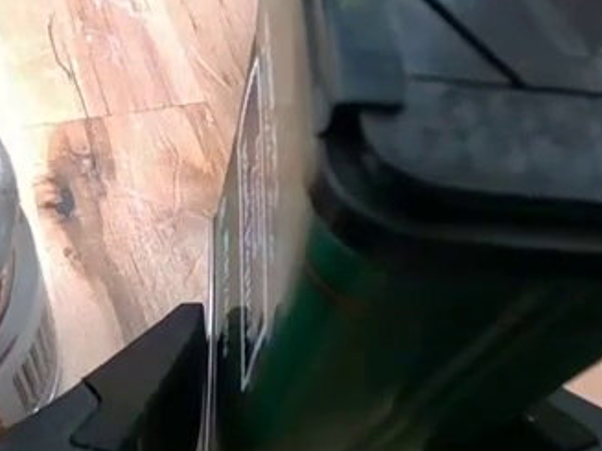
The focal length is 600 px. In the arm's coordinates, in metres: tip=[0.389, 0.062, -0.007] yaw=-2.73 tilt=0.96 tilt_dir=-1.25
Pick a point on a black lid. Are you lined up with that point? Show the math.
Black lid: pixel (523, 148)
Spot straight below the gripper: (301, 341)
Error right in the image ≈ -0.001 m
Error up in the image ≈ -0.018 m (measured parallel to the ground, though from here the point appears above the landing spot)
Image right, in the arm's axes = (cos(yaw), sin(yaw)) = (cos(-2.73), sin(-2.73)) = (-0.916, -0.400)
Image up, in the arm's axes = (-sin(yaw), cos(yaw)) = (0.400, -0.916)
Move = error right * image right + error up * image up = -0.001 * (-0.916, -0.400) + (-0.018) * (0.400, -0.916) = (-0.006, 0.017) m
New position = tip + move = (0.389, 0.062) + (-0.006, 0.017) = (0.383, 0.079) m
Length of the move = sqrt((-0.006)^2 + 0.017^2) = 0.018 m
Lined up (within 0.02 m)? 0.018 < 0.02, so yes
